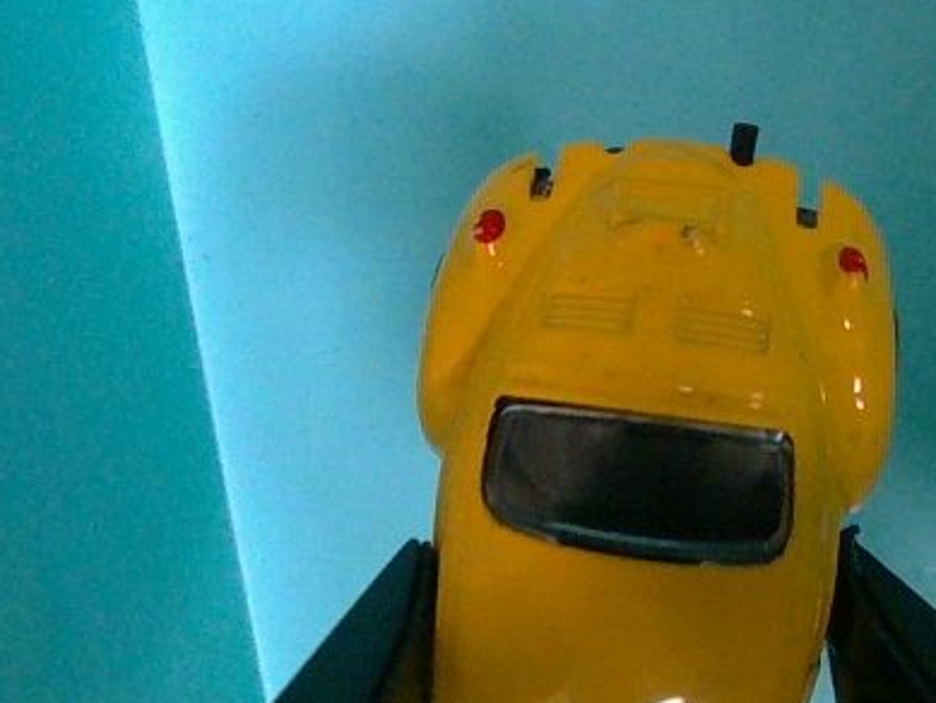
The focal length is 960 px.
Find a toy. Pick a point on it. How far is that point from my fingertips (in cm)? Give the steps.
Where the fingertips would meet: pixel (610, 546), depth ≈ 10.2 cm
Toy: pixel (658, 364), depth ≈ 8.1 cm
Forward = object depth - fingertip depth = 8.1 - 10.2 = -2.1 cm
Right of the fingertips ≈ 0.2 cm
Down from the fingertips ≈ -2.0 cm
Total distance = √(forward² + right² + down²) = √((-2.1)² + 0.2² + (-2.0)²) = 2.9 cm
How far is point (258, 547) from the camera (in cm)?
17.4
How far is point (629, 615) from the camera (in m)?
0.081
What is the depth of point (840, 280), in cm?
8.6
